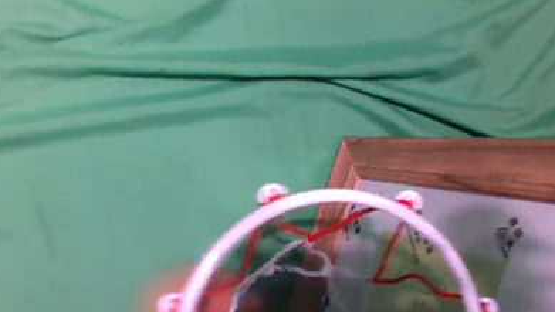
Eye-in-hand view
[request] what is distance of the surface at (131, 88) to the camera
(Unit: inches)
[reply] 18.0 in
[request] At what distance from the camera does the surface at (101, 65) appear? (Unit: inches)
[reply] 17.8 in
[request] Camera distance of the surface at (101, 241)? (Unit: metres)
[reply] 0.450 m
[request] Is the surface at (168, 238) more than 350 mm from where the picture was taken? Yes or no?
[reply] Yes
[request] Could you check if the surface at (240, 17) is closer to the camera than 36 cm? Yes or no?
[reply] No
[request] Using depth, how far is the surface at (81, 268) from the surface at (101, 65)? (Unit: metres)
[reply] 0.143 m
